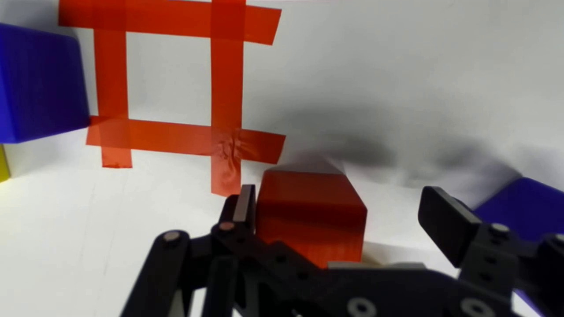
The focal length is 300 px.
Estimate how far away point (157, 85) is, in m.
0.171
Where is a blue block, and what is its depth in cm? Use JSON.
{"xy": [44, 83], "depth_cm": 14.3}
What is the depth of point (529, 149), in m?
0.173
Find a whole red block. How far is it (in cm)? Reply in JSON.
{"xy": [311, 214], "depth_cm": 13.7}
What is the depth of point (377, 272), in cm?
8.6
